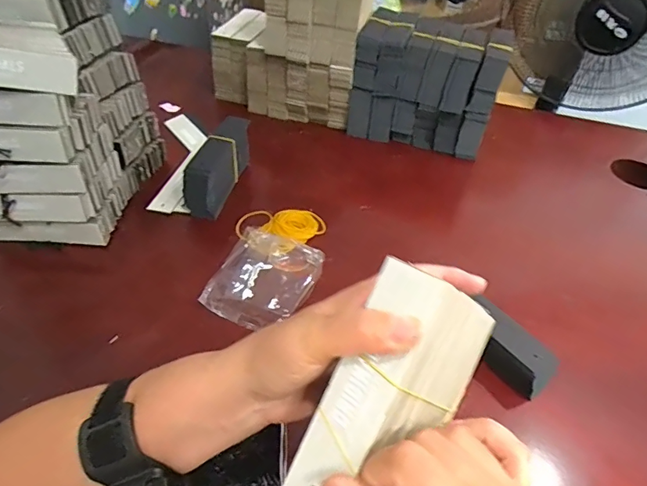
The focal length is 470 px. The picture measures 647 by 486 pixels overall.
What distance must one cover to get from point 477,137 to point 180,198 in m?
0.420

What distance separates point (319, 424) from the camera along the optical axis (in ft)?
0.747

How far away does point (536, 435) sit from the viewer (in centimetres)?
40.5

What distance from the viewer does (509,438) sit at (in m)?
0.228

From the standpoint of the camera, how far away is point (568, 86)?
3.717ft

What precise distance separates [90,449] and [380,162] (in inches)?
22.02

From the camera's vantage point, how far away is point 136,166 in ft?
1.891

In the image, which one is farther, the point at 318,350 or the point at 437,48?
the point at 437,48

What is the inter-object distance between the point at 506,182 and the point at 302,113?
32.9 cm

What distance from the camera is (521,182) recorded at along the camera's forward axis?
0.704 meters

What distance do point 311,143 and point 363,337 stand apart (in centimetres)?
53.6

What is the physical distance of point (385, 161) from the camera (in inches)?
28.22

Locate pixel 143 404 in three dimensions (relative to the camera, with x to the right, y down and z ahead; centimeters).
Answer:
(-10.3, 9.3, 26.8)

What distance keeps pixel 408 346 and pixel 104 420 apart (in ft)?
0.592

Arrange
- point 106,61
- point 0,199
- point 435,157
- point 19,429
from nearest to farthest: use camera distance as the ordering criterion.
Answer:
point 19,429 → point 0,199 → point 106,61 → point 435,157

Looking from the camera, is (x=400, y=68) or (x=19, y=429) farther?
(x=400, y=68)

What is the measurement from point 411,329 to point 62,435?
22.1 cm

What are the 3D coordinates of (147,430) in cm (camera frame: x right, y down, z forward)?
(-9.8, 10.5, 26.1)

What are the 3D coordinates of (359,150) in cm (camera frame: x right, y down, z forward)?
(5.6, -14.2, 71.6)

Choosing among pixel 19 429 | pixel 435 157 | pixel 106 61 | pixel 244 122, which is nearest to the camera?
pixel 19 429

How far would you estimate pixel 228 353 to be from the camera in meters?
0.260

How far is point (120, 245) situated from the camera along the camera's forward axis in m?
0.540

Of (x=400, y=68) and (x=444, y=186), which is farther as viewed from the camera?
(x=444, y=186)
